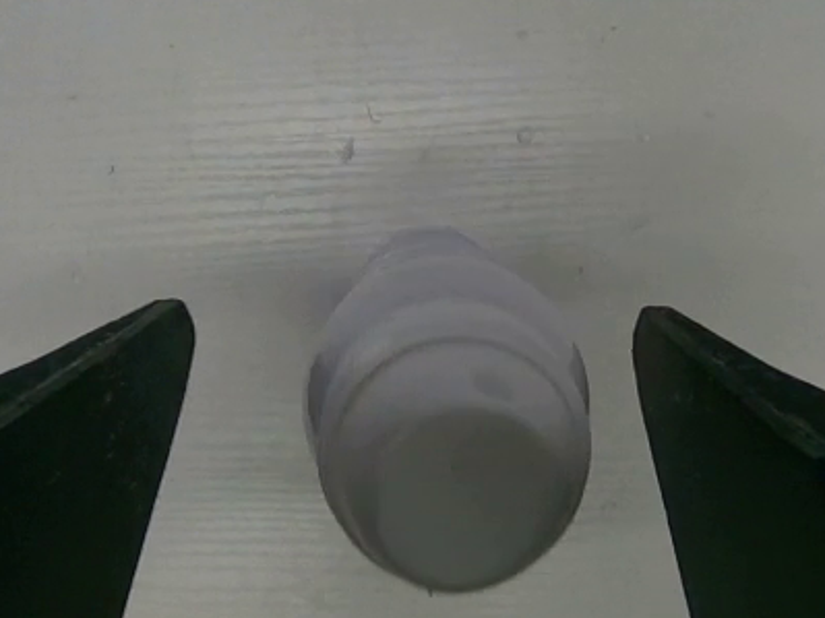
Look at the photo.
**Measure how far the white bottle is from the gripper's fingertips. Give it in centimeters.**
~6.7 centimeters

